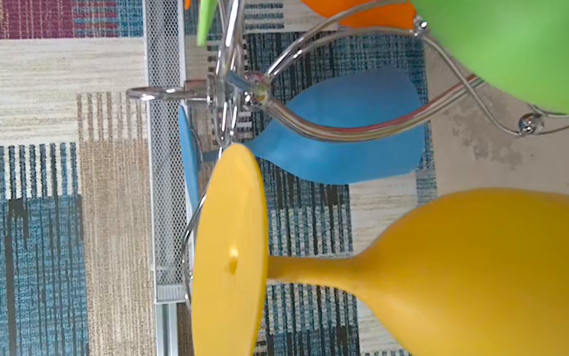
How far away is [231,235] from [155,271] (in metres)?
0.468

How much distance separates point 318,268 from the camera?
15.5 centimetres

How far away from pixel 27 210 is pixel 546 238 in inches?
23.77

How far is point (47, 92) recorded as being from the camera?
57.4 centimetres

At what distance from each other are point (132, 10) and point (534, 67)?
59.3 centimetres

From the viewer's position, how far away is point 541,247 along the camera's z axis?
0.525ft

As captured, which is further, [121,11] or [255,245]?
[121,11]

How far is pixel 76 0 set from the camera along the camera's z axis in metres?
0.586

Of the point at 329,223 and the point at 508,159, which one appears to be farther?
the point at 329,223

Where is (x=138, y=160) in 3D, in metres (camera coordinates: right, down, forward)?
(-0.214, -0.025, 0.605)

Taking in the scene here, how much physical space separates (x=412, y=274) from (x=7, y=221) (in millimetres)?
587

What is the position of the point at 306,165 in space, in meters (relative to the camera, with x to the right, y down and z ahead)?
(0.014, -0.009, 0.317)

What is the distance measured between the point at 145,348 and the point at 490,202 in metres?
0.556

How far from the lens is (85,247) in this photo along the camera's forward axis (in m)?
0.586

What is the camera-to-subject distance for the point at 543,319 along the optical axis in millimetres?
155

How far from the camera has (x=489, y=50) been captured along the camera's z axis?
0.445ft

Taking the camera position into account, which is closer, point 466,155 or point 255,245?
point 255,245

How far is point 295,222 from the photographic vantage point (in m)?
0.659

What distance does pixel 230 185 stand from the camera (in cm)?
14.9

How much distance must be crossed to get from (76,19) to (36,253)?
1.036 feet

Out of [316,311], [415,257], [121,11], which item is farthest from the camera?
[316,311]

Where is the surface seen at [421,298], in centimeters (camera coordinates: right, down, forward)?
(4.6, 3.9, 15.8)

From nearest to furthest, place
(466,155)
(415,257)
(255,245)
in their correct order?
(255,245) → (415,257) → (466,155)
